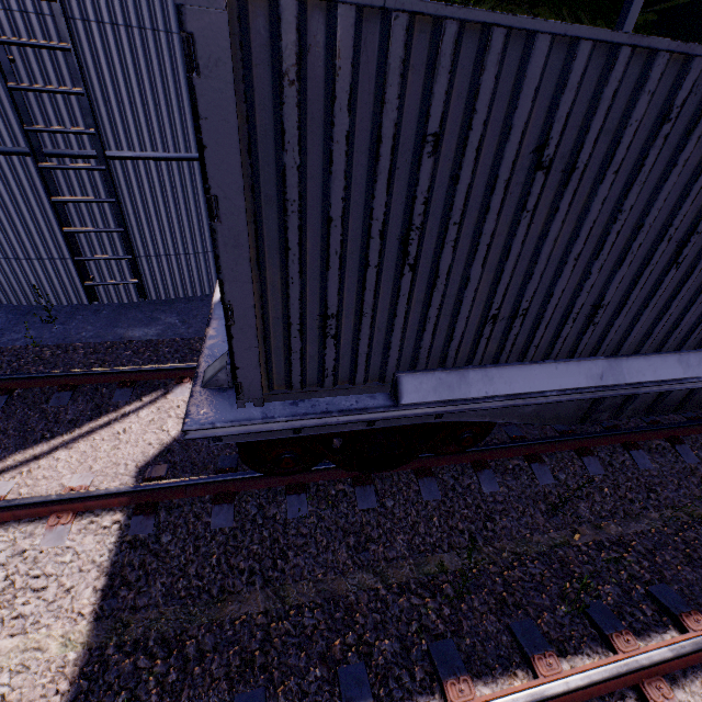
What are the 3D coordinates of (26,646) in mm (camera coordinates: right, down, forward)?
(-2646, 2413, 2865)

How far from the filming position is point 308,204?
224 centimetres

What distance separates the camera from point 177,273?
7574 millimetres

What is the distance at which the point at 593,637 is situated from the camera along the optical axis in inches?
121

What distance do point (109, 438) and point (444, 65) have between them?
5102mm

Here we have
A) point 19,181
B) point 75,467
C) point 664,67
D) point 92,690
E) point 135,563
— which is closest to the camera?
point 664,67

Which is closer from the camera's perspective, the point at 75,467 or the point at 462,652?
the point at 462,652

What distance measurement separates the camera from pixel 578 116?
89.0 inches

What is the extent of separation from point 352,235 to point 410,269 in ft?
1.68

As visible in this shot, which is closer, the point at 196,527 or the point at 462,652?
the point at 462,652

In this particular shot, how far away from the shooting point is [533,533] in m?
3.93

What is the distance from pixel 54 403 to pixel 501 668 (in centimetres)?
596

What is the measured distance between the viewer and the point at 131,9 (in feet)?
17.2

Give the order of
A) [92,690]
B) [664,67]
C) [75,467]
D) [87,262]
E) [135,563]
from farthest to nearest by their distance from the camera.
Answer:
[87,262], [75,467], [135,563], [92,690], [664,67]

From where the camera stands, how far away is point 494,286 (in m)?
2.87

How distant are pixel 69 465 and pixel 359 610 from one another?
3591mm

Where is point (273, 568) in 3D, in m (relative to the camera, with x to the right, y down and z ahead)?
(-0.75, 2.12, 3.42)

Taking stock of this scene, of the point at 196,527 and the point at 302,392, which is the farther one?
the point at 196,527

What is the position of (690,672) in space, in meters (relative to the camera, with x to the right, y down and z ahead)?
(2.83, 2.68, 2.92)

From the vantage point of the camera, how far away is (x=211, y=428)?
2.82 metres

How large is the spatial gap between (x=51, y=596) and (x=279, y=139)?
13.7 ft

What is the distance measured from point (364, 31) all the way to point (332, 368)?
7.10 feet

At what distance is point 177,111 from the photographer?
6.11 metres
